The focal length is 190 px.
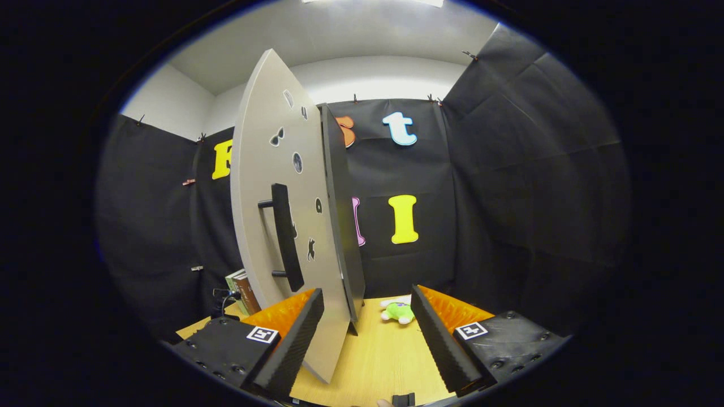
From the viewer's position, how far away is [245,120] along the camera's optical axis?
0.483 feet

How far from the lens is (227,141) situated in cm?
91.8

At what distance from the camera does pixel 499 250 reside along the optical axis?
0.616 meters

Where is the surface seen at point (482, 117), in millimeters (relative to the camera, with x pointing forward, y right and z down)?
(610, 554, -473)

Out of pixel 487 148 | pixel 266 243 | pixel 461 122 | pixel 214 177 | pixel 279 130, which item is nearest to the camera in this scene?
pixel 266 243

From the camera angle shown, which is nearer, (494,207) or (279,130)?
(279,130)

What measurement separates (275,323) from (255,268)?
86 millimetres

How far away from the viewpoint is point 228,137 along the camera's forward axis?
36.27 inches

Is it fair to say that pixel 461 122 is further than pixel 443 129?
No

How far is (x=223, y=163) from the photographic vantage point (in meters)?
0.908

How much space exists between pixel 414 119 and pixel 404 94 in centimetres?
28.8

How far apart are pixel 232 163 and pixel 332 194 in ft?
1.102

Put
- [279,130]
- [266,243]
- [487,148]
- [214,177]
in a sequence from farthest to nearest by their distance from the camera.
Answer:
[214,177]
[487,148]
[279,130]
[266,243]

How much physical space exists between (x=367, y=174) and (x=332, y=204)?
51.6 centimetres

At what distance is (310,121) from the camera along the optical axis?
0.388m

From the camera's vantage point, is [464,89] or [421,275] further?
[421,275]

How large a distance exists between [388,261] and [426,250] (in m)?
0.223

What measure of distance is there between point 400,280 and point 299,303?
967 mm

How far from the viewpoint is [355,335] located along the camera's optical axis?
1.701ft

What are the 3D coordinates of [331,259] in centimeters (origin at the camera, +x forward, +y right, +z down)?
(43.1, -7.8, 14.7)

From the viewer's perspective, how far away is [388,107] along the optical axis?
3.181 ft

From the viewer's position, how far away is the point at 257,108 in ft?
0.544

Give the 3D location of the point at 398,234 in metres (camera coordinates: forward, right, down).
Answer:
(0.953, 0.189, 0.166)
